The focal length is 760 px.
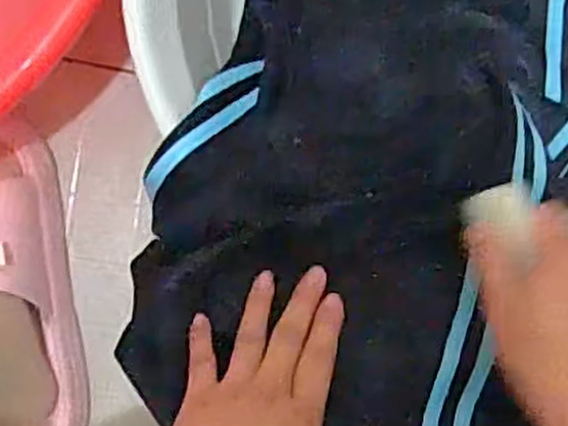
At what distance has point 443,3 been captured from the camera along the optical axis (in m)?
0.492

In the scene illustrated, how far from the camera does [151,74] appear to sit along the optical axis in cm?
45.6

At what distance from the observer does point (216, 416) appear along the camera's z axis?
1.279 ft

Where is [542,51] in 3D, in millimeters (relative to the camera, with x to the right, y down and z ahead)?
(167, -103, 489)

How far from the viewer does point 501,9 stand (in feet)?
1.600

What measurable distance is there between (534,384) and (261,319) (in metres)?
0.156

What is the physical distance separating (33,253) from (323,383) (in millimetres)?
260

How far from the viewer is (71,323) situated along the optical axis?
59.6 centimetres

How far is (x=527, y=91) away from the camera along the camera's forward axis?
0.478m

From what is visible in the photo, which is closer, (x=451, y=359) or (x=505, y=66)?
(x=451, y=359)

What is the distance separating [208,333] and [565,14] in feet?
0.989

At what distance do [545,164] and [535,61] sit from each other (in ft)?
0.257

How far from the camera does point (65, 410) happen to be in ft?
1.913

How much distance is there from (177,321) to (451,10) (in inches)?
10.14

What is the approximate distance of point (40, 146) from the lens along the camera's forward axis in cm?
58.4

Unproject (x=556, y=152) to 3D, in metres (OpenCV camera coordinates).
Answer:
(0.165, -0.036, 0.455)

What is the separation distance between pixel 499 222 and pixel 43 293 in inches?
13.43

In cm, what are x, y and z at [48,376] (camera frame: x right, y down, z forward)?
(-17.1, 12.1, 56.9)

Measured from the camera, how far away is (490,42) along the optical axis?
19.07 inches

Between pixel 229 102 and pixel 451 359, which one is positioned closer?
pixel 451 359
